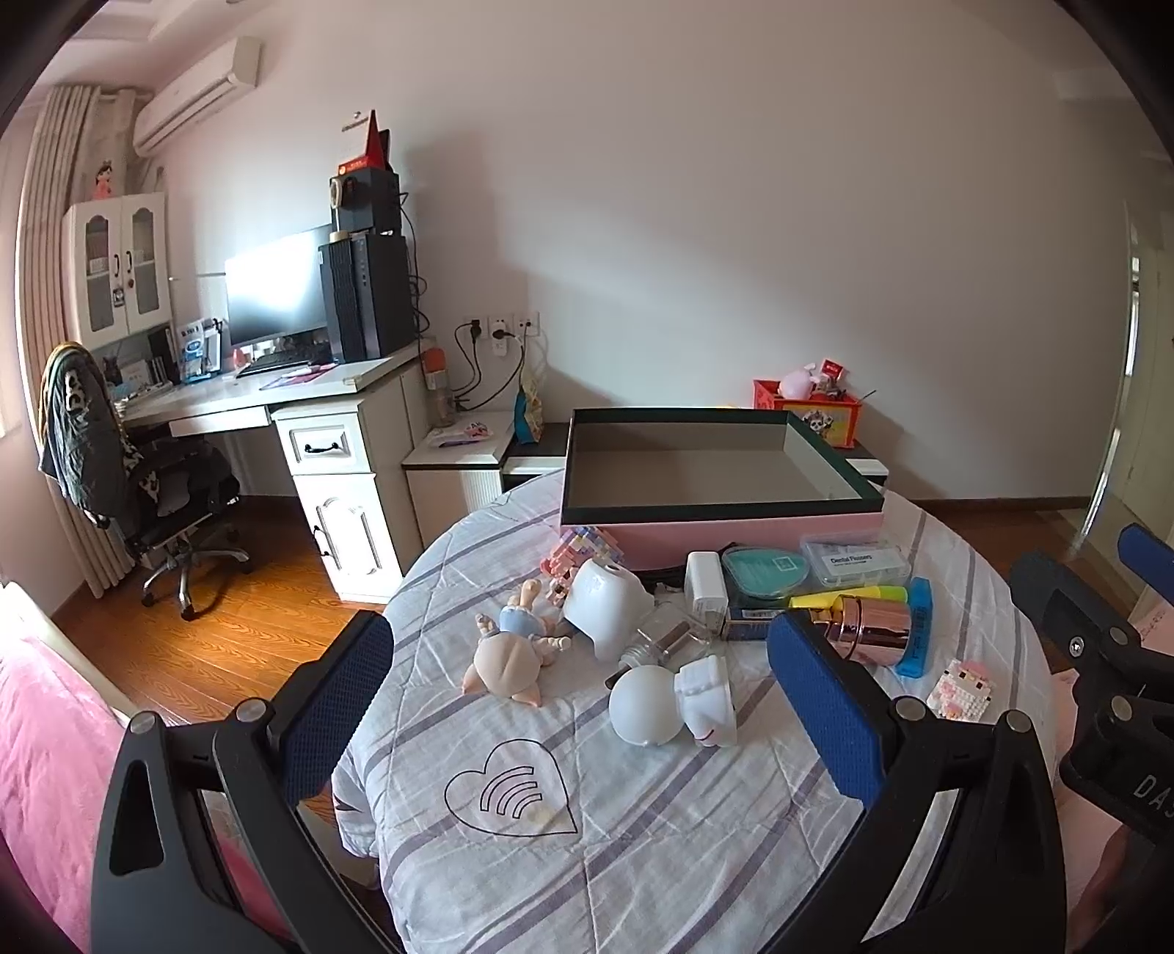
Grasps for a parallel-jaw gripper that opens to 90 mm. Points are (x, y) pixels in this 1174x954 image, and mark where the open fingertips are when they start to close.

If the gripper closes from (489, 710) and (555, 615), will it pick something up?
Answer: No

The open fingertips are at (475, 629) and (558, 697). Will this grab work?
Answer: Yes

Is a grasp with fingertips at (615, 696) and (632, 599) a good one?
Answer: No

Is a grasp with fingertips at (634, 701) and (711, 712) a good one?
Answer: No

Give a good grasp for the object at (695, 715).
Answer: [[595, 692], [751, 717]]

